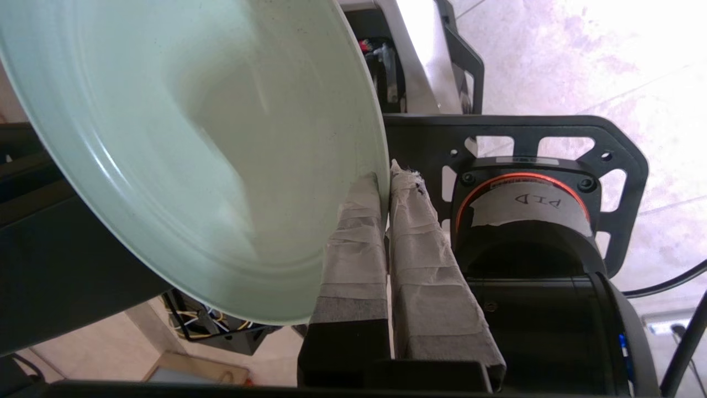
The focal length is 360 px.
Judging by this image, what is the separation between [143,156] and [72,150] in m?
0.03

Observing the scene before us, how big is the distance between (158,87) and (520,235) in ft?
0.72

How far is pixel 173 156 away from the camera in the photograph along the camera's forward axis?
8.09 inches

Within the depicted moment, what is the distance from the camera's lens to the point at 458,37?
608 millimetres

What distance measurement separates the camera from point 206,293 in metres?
0.21

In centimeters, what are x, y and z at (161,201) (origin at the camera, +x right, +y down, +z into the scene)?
(-11.8, 0.0, 21.1)

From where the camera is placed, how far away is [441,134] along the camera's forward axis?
26.7 centimetres

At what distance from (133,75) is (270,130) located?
78mm

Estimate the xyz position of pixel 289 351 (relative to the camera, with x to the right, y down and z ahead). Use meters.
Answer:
(-0.366, 0.810, 1.904)

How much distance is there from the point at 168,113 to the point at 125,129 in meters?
0.03

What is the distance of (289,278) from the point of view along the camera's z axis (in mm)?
202

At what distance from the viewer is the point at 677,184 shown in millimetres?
838

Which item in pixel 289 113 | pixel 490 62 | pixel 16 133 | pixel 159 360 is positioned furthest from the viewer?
pixel 159 360

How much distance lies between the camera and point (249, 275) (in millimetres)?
212

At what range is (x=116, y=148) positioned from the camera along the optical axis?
19.5cm

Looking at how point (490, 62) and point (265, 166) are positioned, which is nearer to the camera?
point (265, 166)

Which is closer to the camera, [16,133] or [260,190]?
[260,190]

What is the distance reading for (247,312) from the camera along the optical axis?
0.653 feet

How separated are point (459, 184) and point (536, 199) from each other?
0.06 metres

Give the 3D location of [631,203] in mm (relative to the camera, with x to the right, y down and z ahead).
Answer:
(202, 2, 259)

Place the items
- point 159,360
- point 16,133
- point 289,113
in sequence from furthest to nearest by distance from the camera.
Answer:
point 159,360 > point 16,133 > point 289,113

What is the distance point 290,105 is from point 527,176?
0.577 feet
